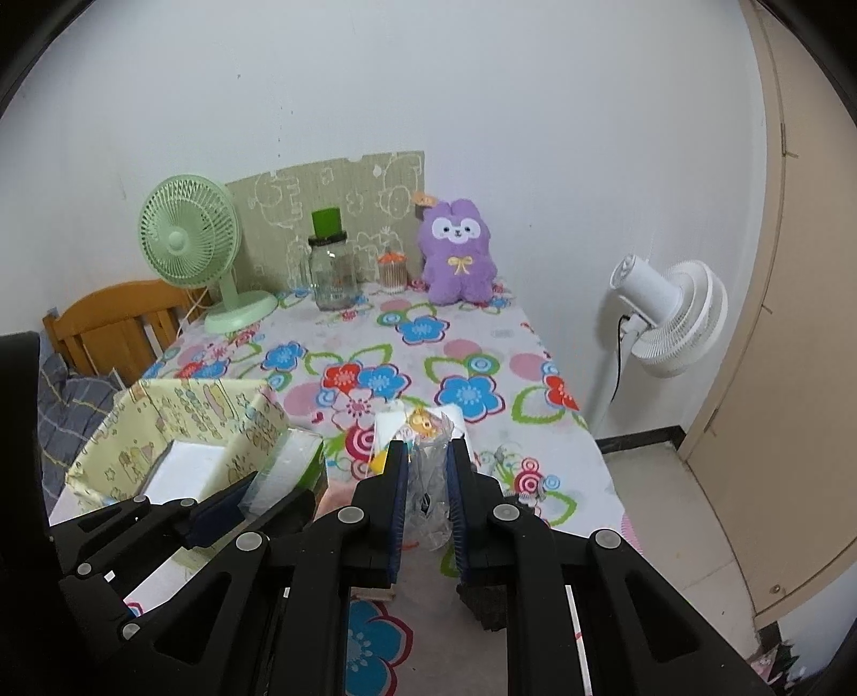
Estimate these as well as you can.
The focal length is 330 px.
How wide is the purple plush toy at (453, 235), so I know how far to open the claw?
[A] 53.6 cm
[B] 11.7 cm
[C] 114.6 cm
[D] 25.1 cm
B
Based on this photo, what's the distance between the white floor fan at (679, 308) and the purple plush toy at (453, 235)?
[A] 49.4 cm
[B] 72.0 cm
A
